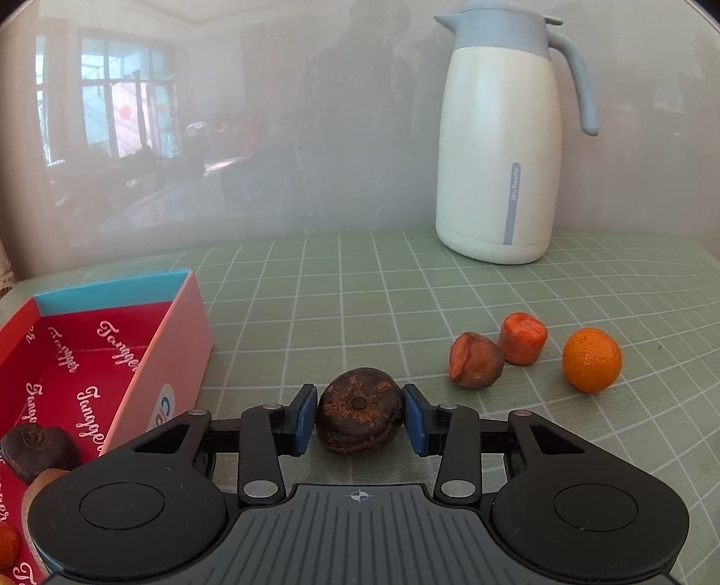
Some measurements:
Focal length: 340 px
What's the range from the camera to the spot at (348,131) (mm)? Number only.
357
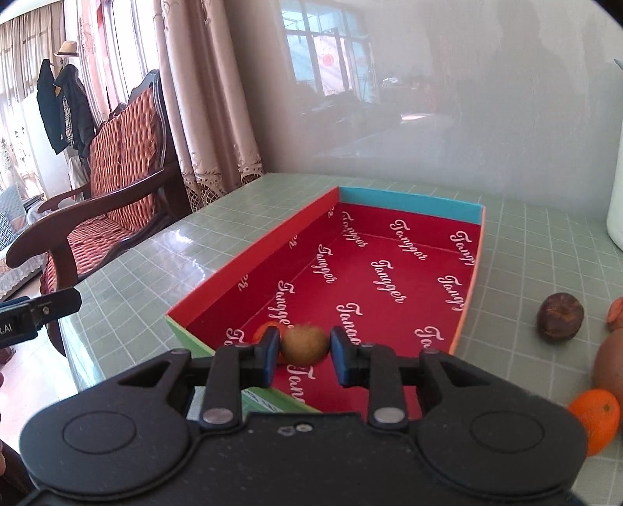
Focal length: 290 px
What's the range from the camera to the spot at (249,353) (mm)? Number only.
95
